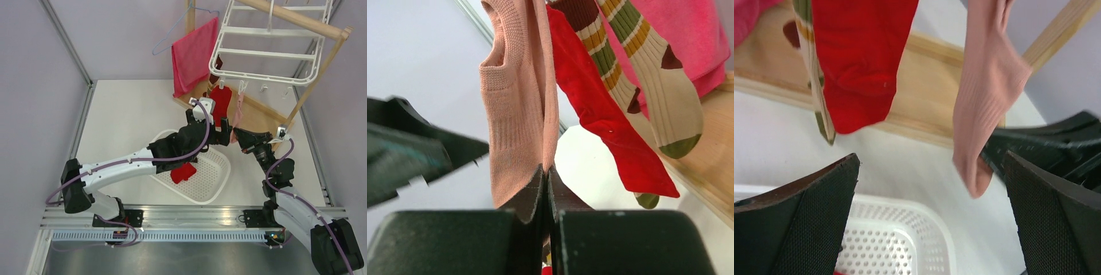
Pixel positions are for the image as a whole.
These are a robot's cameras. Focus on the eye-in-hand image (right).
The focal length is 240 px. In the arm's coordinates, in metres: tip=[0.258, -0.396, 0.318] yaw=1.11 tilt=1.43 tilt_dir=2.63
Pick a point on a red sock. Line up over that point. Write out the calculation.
Red sock: pixel (863, 52)
Where the gripper would land: (876, 227)
Error right in the image ≈ -0.053 m
Error up in the image ≈ 0.121 m
Image right, in the arm's axes = (cos(yaw), sin(yaw)) = (cos(1.11), sin(1.11)) = (0.445, 0.896)
Image up, in the arm's axes = (-sin(yaw), cos(yaw)) = (-0.896, 0.445)
Move = error right × image right + error up × image up = -0.053 × (0.445, 0.896) + 0.121 × (-0.896, 0.445) = (-0.132, 0.006) m
Target = tip + move = (0.258, -0.396) + (-0.132, 0.006) = (0.126, -0.390) m
Distance to move = √((-0.132)² + 0.006²) = 0.132 m
Lined up to begin with (within 0.02 m)? 0.132 ≥ 0.02, so no
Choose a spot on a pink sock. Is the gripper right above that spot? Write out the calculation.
Pink sock: pixel (987, 95)
Where the gripper would land: (876, 227)
Error right in the image ≈ 0.035 m
Error up in the image ≈ 0.043 m
Image right, in the arm's axes = (cos(yaw), sin(yaw)) = (cos(1.11), sin(1.11)) = (0.445, 0.896)
Image up, in the arm's axes = (-sin(yaw), cos(yaw)) = (-0.896, 0.445)
Move = error right × image right + error up × image up = 0.035 × (0.445, 0.896) + 0.043 × (-0.896, 0.445) = (-0.023, 0.050) m
Target = tip + move = (0.258, -0.396) + (-0.023, 0.050) = (0.235, -0.346) m
Distance to move = √((-0.023)² + 0.050²) = 0.055 m
Lined up (within 0.02 m)? 0.055 ≥ 0.02, so no
